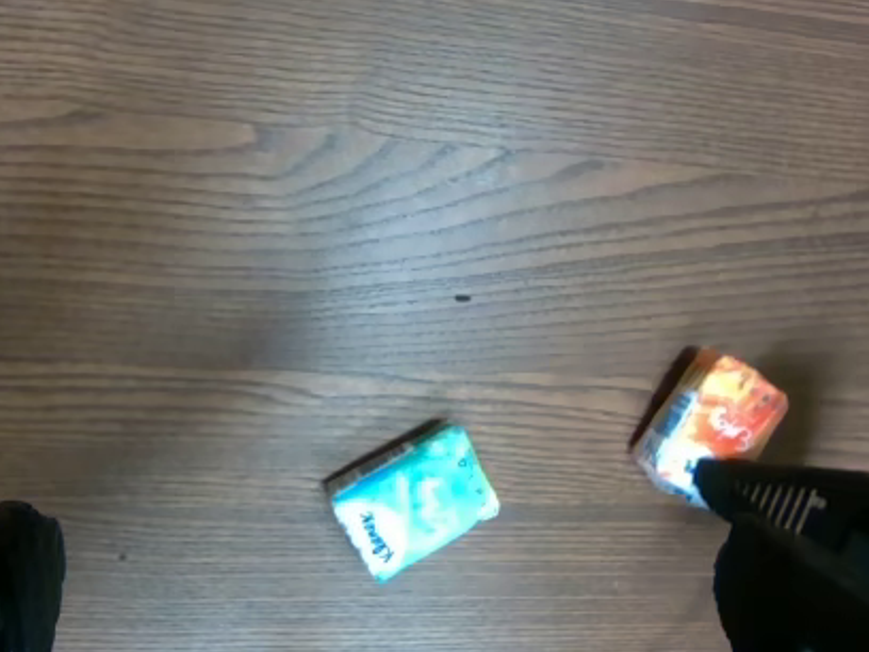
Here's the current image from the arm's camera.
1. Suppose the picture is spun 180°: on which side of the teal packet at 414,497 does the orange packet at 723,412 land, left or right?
Left
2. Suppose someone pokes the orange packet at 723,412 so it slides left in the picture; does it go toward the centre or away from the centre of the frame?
Toward the centre
